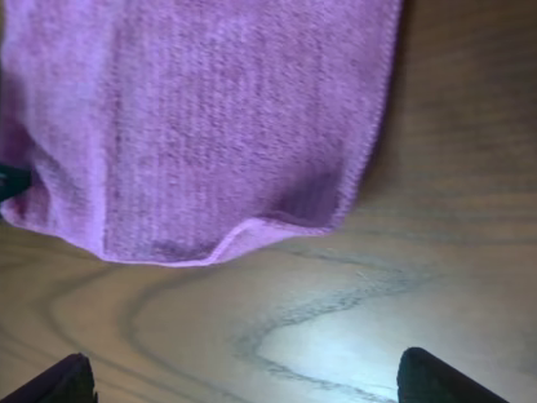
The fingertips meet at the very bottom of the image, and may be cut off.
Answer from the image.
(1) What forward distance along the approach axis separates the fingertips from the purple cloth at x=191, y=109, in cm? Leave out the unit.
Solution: 17.4
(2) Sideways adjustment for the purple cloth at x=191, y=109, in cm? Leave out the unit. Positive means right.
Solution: -2.7
